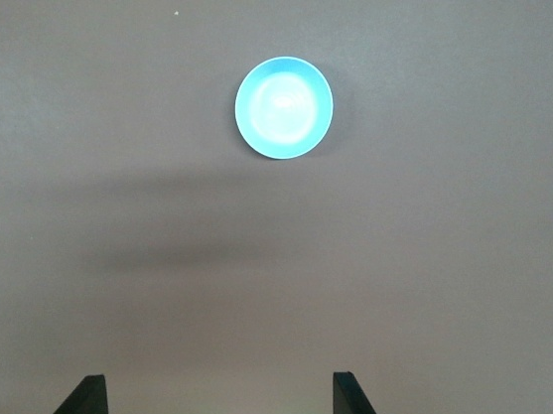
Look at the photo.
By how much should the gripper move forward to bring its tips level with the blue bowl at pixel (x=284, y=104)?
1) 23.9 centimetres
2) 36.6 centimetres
2)

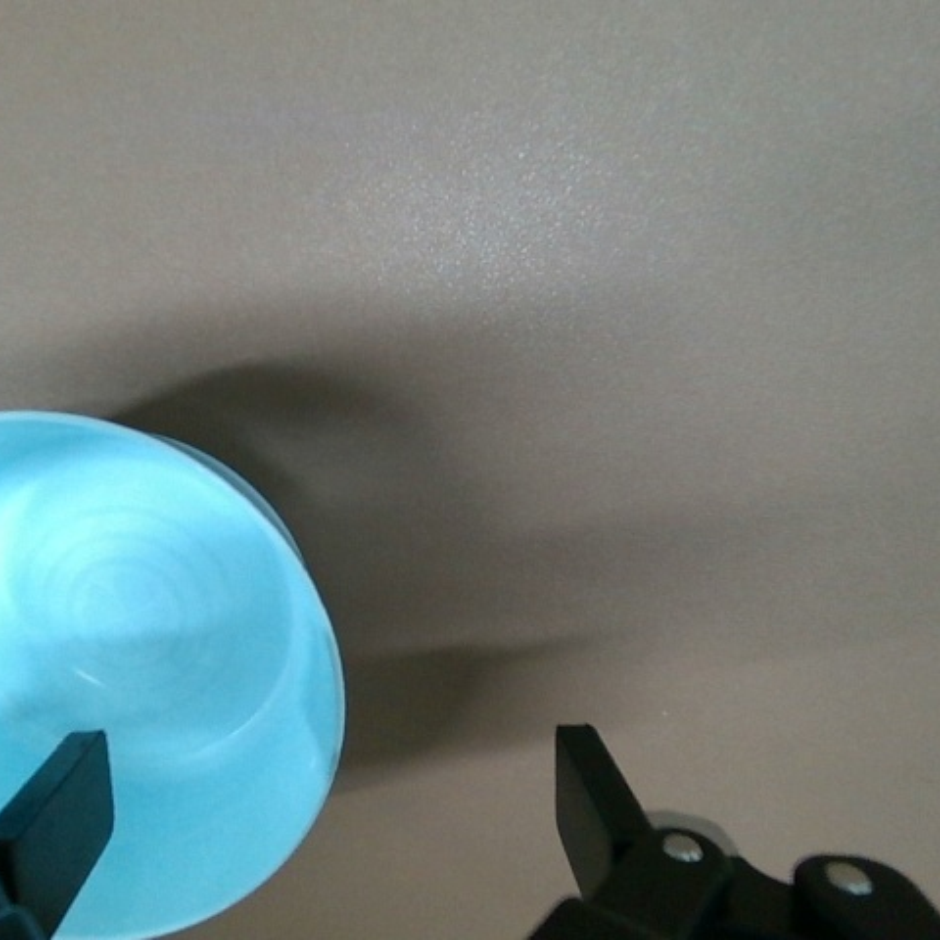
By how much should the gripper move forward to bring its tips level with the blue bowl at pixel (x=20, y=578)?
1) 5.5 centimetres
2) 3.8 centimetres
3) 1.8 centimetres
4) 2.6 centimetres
2)

